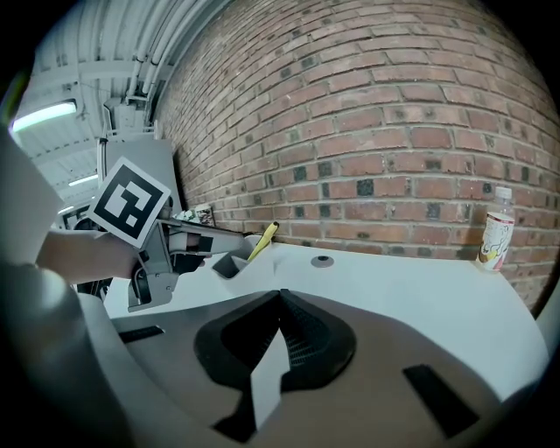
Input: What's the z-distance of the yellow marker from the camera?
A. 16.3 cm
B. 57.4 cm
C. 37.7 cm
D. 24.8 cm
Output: D
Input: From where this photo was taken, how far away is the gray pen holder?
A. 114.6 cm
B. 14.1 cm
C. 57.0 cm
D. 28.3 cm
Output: D
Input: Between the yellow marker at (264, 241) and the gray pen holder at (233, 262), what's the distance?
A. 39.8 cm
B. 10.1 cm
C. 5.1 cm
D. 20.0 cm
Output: B
